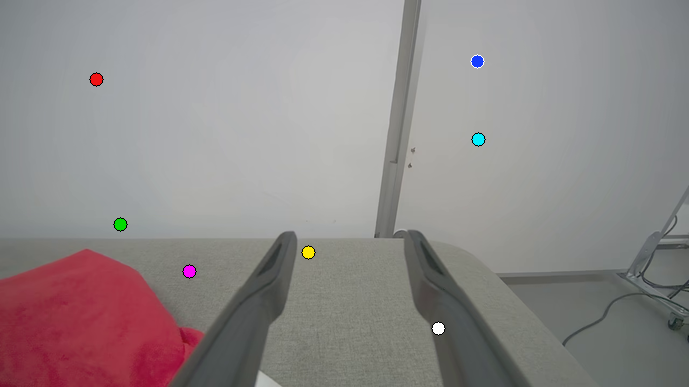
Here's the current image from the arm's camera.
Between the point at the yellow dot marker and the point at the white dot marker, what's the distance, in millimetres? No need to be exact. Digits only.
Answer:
345
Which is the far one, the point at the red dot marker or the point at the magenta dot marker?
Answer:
point at the red dot marker
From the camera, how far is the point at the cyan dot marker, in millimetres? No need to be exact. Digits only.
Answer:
671
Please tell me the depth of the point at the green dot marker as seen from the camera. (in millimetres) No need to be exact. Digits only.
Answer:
546
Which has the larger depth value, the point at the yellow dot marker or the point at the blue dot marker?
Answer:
point at the blue dot marker
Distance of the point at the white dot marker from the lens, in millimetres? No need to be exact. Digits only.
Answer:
73
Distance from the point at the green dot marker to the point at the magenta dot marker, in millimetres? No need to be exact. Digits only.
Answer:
344
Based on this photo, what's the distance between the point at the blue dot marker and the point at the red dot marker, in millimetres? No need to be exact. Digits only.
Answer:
758
